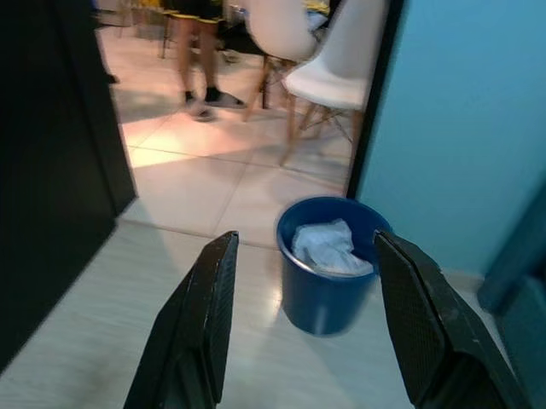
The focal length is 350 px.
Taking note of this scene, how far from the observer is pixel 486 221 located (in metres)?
0.878

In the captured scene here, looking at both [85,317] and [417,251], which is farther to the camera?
[85,317]

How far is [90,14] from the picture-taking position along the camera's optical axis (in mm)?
916

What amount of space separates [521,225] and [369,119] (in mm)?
463

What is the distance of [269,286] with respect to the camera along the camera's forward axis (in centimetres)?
104.1

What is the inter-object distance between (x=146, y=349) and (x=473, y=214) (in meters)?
0.967

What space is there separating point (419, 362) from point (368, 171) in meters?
0.834

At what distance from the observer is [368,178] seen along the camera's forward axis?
88.9 centimetres

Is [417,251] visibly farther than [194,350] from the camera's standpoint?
Yes

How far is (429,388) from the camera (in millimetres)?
73

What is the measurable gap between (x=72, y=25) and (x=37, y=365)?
0.847 metres

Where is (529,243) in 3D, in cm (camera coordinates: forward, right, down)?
(81.2, 60.7, 10.3)

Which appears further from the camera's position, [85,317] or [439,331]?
[85,317]

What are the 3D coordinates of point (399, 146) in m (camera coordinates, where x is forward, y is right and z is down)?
(0.813, 0.298, -0.127)

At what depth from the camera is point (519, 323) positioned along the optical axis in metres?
0.849

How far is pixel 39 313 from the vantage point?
34.46 inches

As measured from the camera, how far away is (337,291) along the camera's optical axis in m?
0.751

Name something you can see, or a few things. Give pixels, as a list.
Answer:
- bin (329,272)
